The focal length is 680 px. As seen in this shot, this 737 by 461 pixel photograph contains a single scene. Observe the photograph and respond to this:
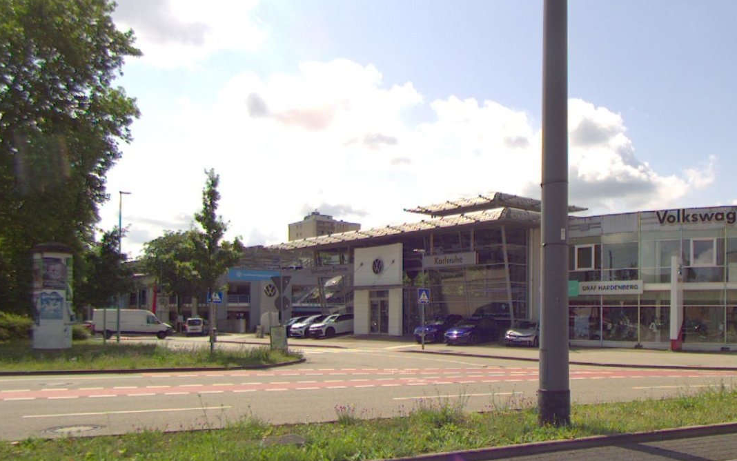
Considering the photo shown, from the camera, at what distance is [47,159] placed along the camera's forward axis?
31204mm

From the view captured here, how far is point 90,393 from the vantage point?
13.3 metres

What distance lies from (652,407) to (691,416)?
2.50 feet

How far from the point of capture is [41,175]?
1208 inches

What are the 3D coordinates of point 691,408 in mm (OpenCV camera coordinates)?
(4555, 2392, 9095)

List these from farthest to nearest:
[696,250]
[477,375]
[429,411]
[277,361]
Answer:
[696,250]
[277,361]
[477,375]
[429,411]

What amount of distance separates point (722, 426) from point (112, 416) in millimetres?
8239

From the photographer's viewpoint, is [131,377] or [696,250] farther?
[696,250]

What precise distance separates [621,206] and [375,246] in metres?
18.0

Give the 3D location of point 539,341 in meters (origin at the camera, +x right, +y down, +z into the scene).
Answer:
(2.19, 1.35, 8.41)

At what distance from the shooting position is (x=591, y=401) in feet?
33.5

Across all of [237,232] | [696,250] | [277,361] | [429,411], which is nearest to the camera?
[429,411]

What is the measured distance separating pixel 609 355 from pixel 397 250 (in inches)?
858

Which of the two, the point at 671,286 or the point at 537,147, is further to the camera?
the point at 671,286

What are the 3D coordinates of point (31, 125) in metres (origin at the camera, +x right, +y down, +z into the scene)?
(-14.80, -4.36, 31.78)

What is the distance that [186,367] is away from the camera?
20391mm

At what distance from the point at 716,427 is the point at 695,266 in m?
34.2

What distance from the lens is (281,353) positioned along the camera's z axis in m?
24.7

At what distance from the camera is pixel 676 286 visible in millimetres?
34025

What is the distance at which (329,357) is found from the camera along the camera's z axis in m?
25.5

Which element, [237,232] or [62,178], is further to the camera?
[62,178]

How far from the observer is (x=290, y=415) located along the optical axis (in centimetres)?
985

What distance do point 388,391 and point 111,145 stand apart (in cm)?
3159
